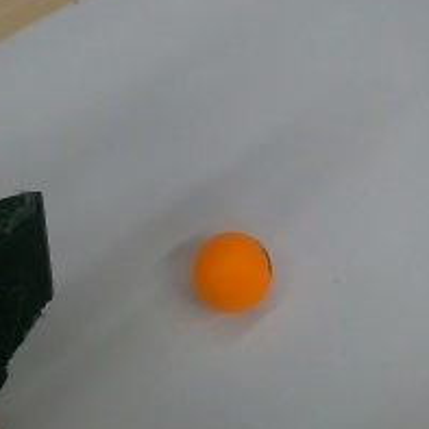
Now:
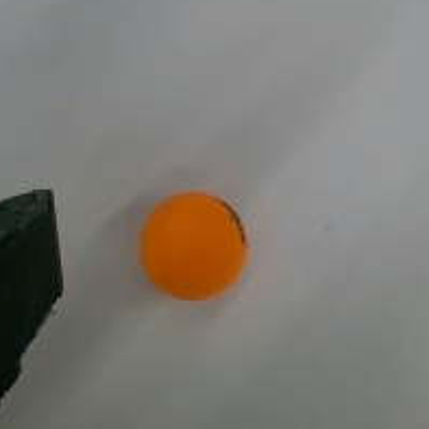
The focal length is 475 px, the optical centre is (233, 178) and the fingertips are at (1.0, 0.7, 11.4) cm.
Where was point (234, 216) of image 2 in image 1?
[264, 251]
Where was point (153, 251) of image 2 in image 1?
[201, 275]
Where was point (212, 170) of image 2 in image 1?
[249, 223]
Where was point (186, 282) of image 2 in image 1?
[223, 299]
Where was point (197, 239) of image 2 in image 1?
[236, 261]
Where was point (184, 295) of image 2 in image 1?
[220, 310]
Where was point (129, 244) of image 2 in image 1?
[182, 273]
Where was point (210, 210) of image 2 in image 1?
[246, 245]
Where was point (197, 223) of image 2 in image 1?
[235, 254]
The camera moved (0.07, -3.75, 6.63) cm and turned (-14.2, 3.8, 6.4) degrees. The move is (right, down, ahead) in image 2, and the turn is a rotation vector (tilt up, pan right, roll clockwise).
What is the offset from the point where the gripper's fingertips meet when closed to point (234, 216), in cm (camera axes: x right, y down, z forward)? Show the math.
In image 1: (264, 251)
Lens distortion: small
Corrected for the turn = (264, 251) rotated by (14.2, -3.8, -6.4) degrees = (234, 131)
Parallax in y = 131 - 216 = -85 px
Pixels from centre = 131 - 178 = -47 px
Depth = (focal length · move down - pixels from centre · move ahead) / parallax = (475 · (-3.75) - (-47) · 6.63) / (-85) = (-1781.25 - (-311.61)) / (-85) = -1469.64 / (-85) = 17.3 cm
Right of the camera = (x - centre x) · depth / focal length = (234 - 233) · 17.3 / 475 = 0.0 cm
Down from the camera = (y - centre y) · depth / focal length = (216 - 178) · 17.3 / 475 = 1.4 cm
From the fingertips = (right, down, depth) - fingertips = (0.0, 1.4, 17.3) - (1.0, 0.7, 11.4) = (-1.0, 0.7, 5.9) cm
Is that point where the fingertips would close? no
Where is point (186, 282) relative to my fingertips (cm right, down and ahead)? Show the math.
In image 1: (223, 299)
Lens distortion: small
Corrected for the turn = (223, 299) rotated by (14.2, -3.8, -6.4) degrees = (199, 181)
Parallax in y = 181 - 282 = -101 px
Pixels from centre = 181 - 178 = 3 px
Depth = (focal length · move down - pixels from centre · move ahead) / parallax = (475 · (-3.75) - 3 · 6.63) / (-101) = (-1781.25 - 19.89) / (-101) = -1801.14 / (-101) = 17.8 cm
Right of the camera = (x - centre x) · depth / focal length = (186 - 233) · 17.8 / 475 = -1.8 cm
Down from the camera = (y - centre y) · depth / focal length = (282 - 178) · 17.8 / 475 = 3.9 cm
From the fingertips = (right, down, depth) - fingertips = (-1.8, 3.9, 17.8) - (1.0, 0.7, 11.4) = (-2.8, 3.2, 6.4) cm
Is that point where the fingertips would close? no
